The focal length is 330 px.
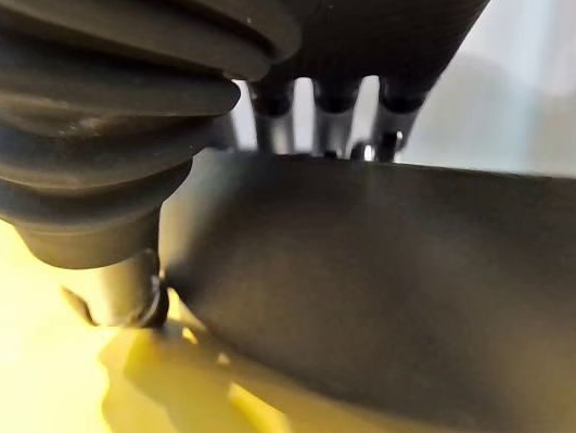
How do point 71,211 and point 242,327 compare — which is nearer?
point 71,211

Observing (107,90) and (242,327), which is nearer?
(107,90)

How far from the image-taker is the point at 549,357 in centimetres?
7.4

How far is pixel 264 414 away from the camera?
92 mm

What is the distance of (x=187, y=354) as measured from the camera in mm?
98

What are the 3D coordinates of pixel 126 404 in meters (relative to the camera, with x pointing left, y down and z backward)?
(0.046, 0.053, -0.092)

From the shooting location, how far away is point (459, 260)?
8.2 cm

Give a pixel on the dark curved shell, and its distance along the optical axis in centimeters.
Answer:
(401,281), 8.5 centimeters

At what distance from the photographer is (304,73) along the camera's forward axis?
90 millimetres

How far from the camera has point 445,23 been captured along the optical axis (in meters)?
0.069

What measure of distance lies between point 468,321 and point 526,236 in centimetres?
2.4

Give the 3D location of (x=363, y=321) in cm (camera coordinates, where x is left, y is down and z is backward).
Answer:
(-2.0, 2.8, -8.6)

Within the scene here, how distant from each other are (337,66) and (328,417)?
9.0 cm

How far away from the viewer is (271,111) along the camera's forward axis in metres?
0.115

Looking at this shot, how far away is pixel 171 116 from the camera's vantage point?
0.203 ft

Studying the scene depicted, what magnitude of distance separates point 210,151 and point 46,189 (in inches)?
2.13

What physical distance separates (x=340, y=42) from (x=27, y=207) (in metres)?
0.072
